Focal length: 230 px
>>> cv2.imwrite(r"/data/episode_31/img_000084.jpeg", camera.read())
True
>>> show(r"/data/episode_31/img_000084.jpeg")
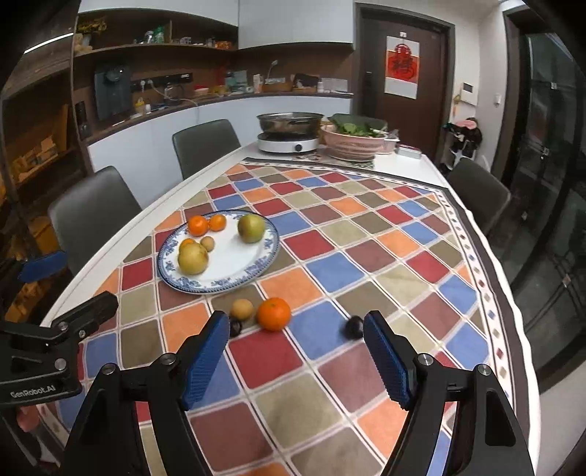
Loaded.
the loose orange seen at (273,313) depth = 24.6 centimeters
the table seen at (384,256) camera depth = 36.3 centimeters
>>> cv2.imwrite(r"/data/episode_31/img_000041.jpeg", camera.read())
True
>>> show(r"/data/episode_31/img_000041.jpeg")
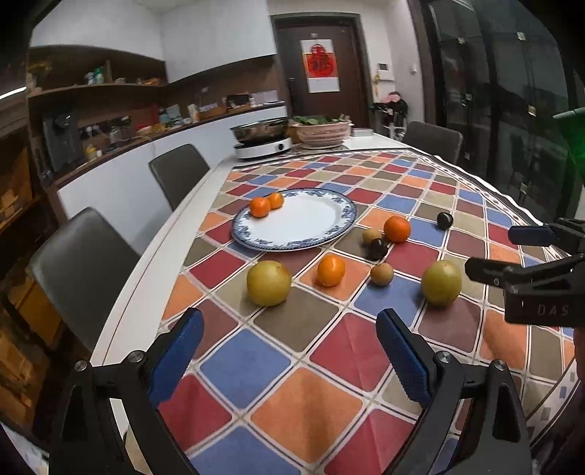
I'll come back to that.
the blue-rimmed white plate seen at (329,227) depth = 35.0 centimeters
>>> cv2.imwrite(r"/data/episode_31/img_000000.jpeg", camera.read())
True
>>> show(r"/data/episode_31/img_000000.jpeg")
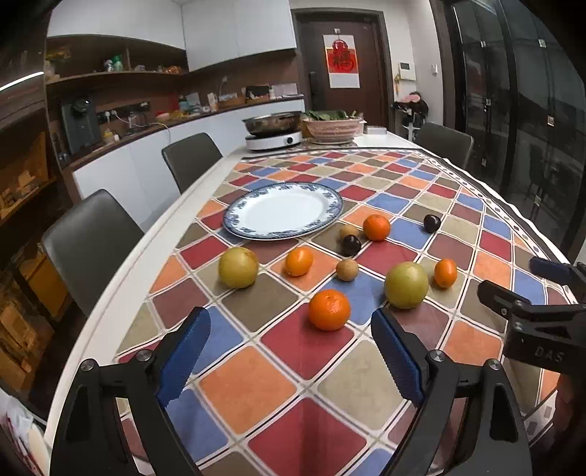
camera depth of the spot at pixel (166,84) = 149.6 centimeters
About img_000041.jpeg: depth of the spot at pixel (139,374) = 5.7 centimeters
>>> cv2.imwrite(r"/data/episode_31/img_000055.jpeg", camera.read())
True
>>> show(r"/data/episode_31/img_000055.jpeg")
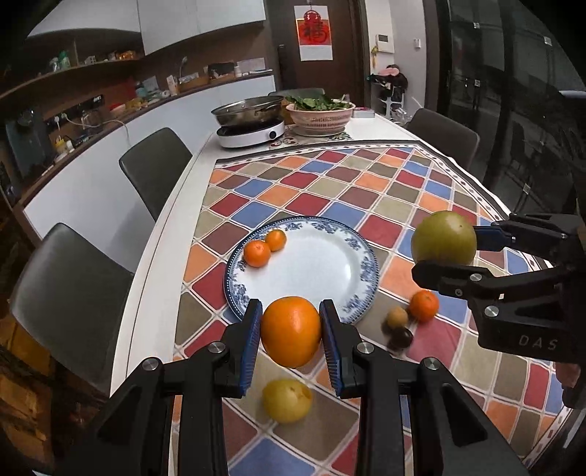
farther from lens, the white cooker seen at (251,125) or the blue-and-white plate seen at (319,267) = the white cooker
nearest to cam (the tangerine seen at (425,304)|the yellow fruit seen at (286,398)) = the yellow fruit
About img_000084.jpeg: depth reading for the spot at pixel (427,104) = 162.1 centimeters
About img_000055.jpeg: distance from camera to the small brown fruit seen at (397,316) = 23.3 centimeters
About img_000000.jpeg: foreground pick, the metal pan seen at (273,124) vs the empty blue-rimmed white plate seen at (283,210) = the empty blue-rimmed white plate
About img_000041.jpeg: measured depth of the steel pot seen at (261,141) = 82.2 centimeters
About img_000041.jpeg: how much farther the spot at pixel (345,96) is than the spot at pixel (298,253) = 170.9 centimeters
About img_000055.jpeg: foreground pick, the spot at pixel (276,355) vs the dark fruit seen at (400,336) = the spot at pixel (276,355)
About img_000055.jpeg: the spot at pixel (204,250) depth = 37.6 centimeters
